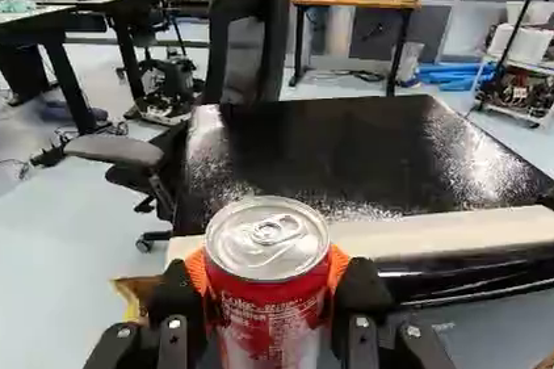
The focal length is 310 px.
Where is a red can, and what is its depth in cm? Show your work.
Pixel: (267, 247)
Endpoints: (217, 301), (323, 301)
Apparent span = 323 − 217 = 106 px
True span ≈ 4.6 cm
Distance from the camera = focal length × true span ÷ apparent span = 310 × 4.6 ÷ 106 = 13.5 cm
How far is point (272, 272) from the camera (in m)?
0.121
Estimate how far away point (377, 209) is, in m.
0.348
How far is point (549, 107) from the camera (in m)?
2.189
